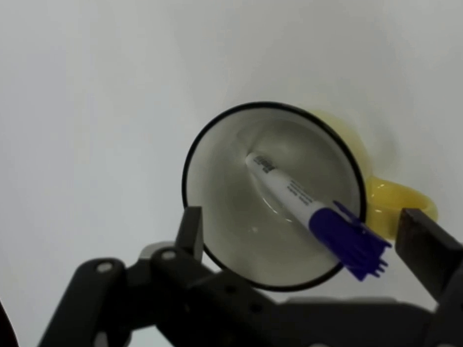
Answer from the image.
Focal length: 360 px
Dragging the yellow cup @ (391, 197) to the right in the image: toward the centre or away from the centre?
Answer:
Away from the centre
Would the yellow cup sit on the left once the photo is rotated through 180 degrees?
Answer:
Yes
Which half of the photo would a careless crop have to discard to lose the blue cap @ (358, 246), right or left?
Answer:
Right
